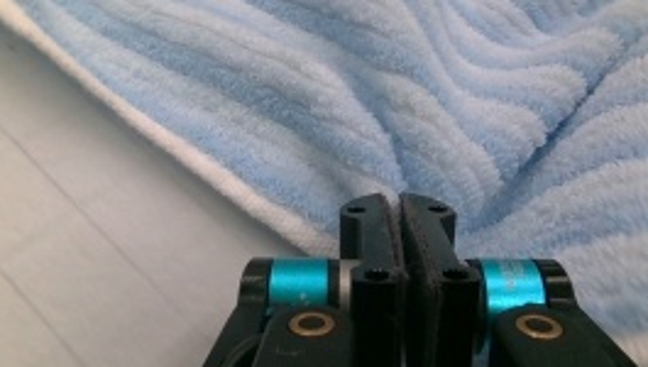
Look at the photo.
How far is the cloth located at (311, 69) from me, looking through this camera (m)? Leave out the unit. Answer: 0.14
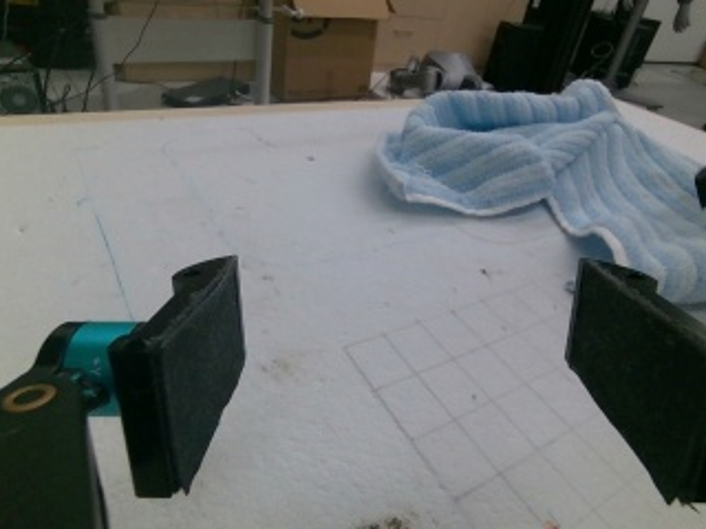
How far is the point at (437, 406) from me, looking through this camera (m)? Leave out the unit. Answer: 0.18
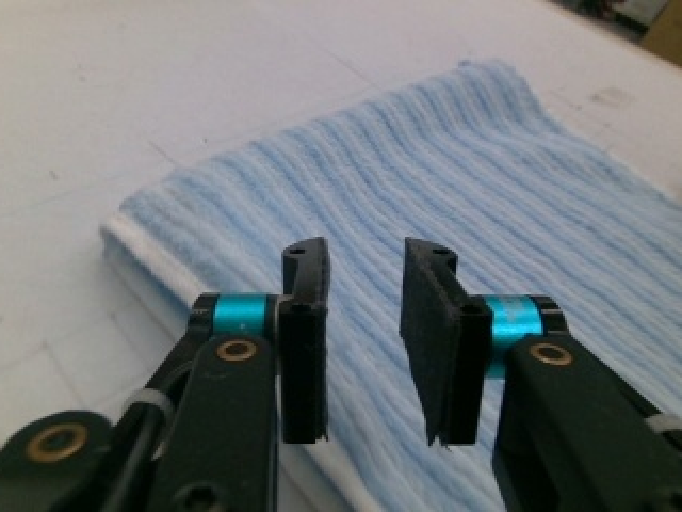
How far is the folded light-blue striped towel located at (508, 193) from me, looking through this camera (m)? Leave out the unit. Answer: 0.24
